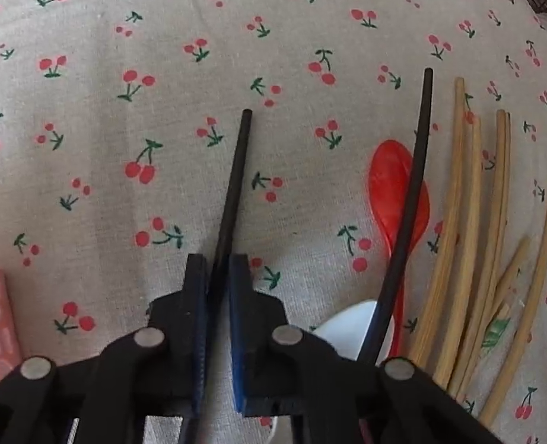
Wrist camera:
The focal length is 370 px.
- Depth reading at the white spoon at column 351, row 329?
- 12.3 cm
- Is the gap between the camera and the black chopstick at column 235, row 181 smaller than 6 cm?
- no
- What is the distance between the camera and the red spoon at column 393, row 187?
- 13.9 cm
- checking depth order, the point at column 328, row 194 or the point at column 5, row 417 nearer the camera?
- the point at column 5, row 417
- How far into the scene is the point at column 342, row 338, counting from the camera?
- 12.3 cm
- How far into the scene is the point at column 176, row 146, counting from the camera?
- 13.2 cm
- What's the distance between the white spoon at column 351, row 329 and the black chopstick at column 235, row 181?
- 6.8 cm
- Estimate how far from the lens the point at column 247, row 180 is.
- 13.5 cm
